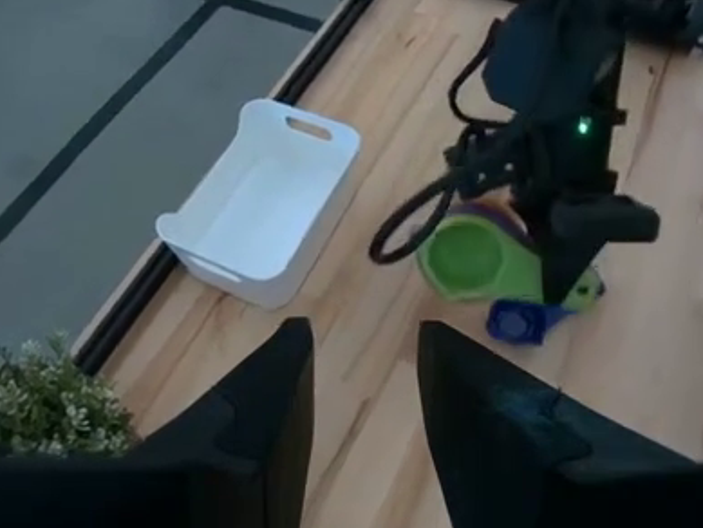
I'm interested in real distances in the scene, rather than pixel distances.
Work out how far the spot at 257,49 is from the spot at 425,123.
roughly 5.0 ft
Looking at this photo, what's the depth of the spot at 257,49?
roughly 6.7 ft
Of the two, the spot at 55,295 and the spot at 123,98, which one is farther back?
the spot at 123,98
